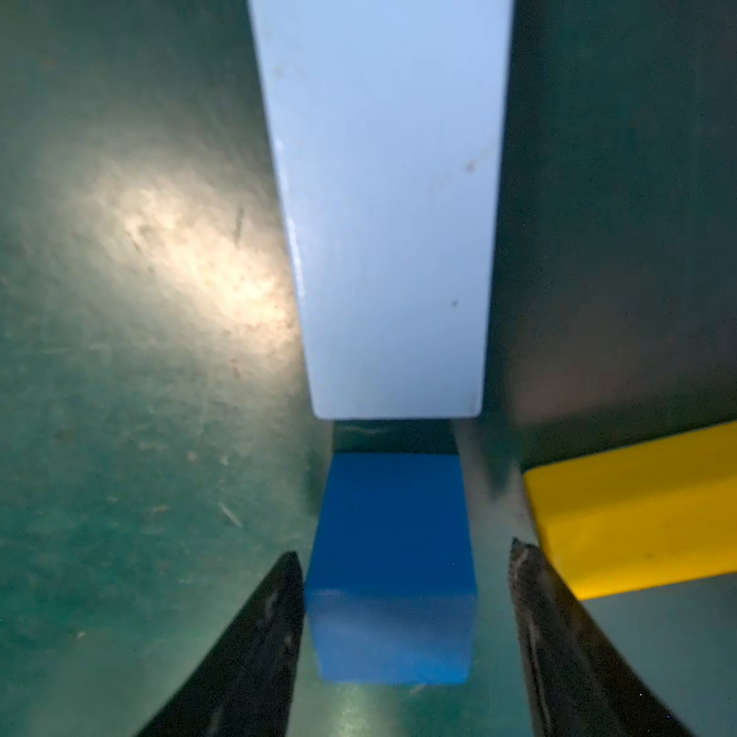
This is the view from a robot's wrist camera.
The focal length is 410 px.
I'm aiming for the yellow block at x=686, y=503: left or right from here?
The yellow block at x=686, y=503? right.

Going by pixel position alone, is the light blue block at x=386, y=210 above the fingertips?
Yes.

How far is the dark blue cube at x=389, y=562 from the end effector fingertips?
Close to 3 cm.

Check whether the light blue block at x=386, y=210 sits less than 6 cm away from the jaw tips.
no

